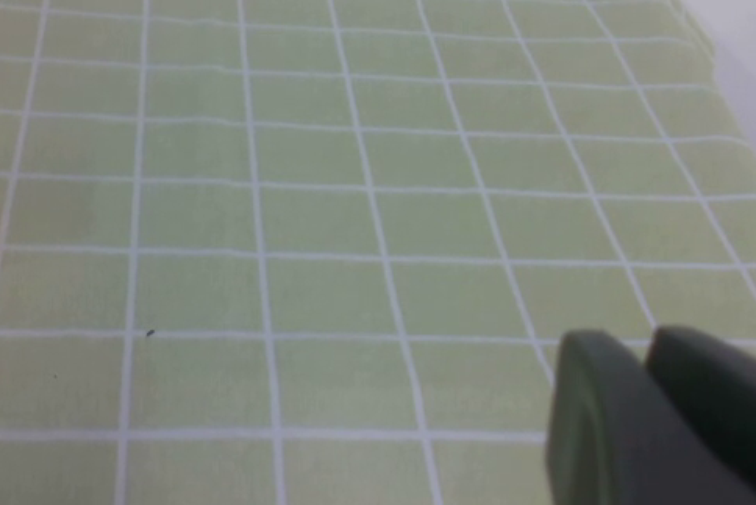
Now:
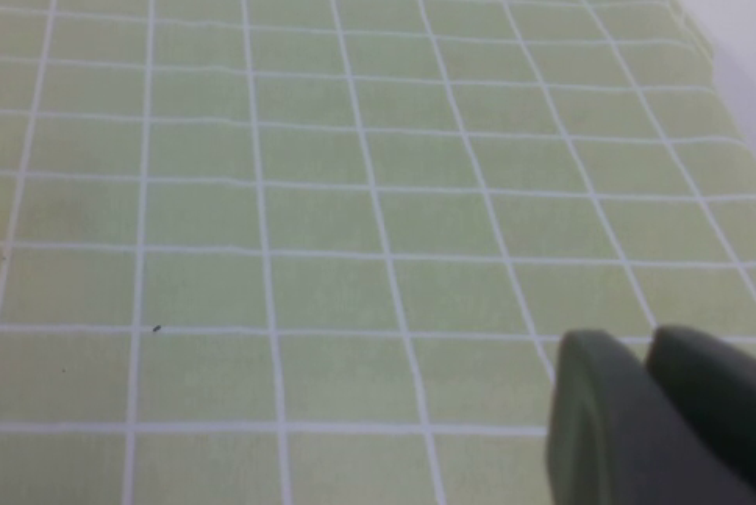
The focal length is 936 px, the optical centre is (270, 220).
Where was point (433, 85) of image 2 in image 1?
[431, 83]
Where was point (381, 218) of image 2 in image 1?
[379, 219]
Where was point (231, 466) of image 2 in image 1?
[226, 474]
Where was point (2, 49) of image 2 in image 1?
out of view
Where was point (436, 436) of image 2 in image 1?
[434, 443]
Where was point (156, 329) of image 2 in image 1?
[150, 333]
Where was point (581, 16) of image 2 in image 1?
[581, 13]
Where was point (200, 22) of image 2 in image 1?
[195, 20]
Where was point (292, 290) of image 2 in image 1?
[288, 293]
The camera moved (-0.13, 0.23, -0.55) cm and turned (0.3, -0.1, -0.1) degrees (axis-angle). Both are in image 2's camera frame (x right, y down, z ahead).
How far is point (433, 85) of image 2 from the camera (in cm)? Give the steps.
In image 1: (431, 83)
Lens distortion: small
Corrected for the turn = (431, 83) rotated by (-0.3, 0.1, 0.1) degrees = (433, 88)
Parallax in y = 88 - 85 = 3 px, too small to triangulate
Depth by eye: about 47.2 cm
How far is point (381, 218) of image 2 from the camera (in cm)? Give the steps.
In image 1: (379, 219)
Lens distortion: small
Corrected for the turn = (379, 219) rotated by (-0.3, 0.1, 0.1) degrees = (381, 224)
Parallax in y = 224 - 218 = 6 px, too small to triangulate
Depth by eye: about 39.2 cm
